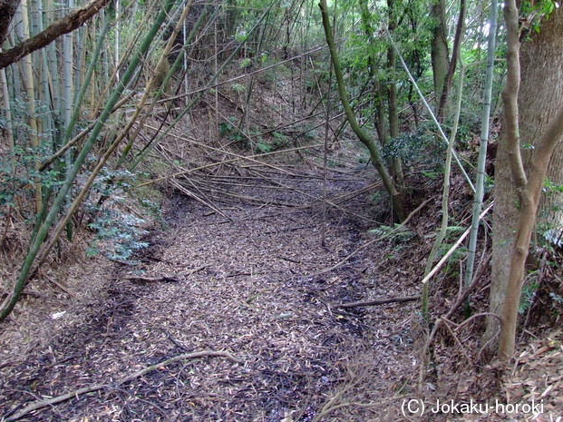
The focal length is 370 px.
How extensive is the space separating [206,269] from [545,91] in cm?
314

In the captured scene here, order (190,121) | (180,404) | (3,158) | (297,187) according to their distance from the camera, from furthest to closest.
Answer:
(190,121), (297,187), (3,158), (180,404)

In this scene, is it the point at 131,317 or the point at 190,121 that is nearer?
the point at 131,317

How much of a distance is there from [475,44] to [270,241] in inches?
152

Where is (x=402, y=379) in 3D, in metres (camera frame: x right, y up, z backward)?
(0.71, -0.98, -2.17)

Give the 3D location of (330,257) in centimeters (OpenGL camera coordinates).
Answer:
(54, -51, -413)

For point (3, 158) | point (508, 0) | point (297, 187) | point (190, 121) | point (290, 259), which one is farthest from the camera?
point (190, 121)

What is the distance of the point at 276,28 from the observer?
8.06 metres

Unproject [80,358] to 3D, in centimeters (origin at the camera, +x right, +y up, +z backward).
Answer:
(-133, -97, -246)

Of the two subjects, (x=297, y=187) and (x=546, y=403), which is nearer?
(x=546, y=403)

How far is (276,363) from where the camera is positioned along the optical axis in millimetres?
2465

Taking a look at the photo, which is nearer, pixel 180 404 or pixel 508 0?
pixel 508 0

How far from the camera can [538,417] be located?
1.38 meters

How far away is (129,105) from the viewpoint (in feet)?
10.7

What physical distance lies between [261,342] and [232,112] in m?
7.11

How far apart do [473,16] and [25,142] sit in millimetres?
5783

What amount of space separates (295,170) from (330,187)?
47.2 inches

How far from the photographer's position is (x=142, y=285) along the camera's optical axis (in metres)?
3.49

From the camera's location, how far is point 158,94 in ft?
8.21

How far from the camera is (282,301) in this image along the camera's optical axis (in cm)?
322

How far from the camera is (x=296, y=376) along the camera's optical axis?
235 centimetres

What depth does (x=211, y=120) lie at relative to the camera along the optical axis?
8.01 metres

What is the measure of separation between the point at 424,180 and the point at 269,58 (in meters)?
5.89
